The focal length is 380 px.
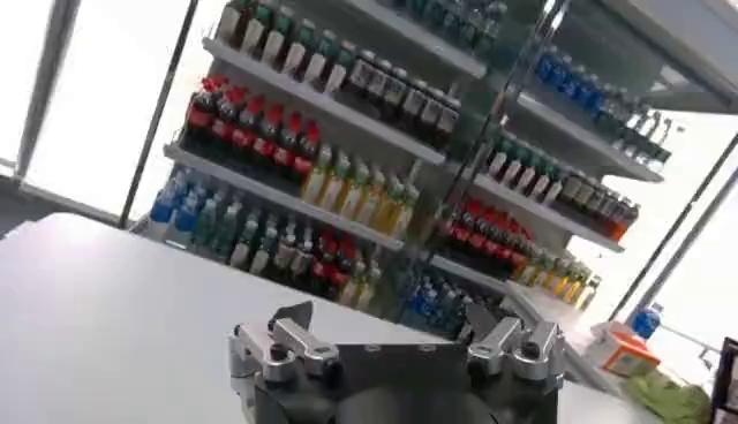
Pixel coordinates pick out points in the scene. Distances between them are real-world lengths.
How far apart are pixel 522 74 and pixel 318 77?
67.3 centimetres

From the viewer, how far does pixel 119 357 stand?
0.36m

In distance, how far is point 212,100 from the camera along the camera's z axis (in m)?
1.23

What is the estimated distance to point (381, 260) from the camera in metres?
1.56

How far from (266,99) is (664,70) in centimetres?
158.9

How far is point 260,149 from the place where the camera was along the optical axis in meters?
1.26

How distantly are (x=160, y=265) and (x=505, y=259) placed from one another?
53.95 inches

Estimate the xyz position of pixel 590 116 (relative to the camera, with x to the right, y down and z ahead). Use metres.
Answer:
(0.897, -0.407, 1.535)

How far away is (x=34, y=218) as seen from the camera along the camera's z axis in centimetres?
168.6

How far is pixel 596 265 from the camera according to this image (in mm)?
1995

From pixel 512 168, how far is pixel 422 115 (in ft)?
1.41

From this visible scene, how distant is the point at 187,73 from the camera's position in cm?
147.9

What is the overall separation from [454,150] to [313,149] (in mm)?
506

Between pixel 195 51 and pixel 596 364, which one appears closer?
pixel 596 364

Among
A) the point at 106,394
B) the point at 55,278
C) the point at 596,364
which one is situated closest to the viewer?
the point at 106,394

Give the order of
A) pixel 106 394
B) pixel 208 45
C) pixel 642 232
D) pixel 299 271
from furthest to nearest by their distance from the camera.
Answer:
pixel 642 232 > pixel 299 271 > pixel 208 45 > pixel 106 394

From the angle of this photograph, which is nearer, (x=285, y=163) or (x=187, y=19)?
(x=187, y=19)

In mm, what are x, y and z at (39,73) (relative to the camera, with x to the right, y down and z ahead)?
(-1386, -604, 1587)

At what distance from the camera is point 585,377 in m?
1.02

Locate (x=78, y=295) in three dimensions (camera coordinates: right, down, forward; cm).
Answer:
(-31.8, 8.6, 41.2)

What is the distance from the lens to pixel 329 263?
1.43m

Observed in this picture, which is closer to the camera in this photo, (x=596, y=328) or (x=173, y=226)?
(x=596, y=328)

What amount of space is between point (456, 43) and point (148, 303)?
1296mm
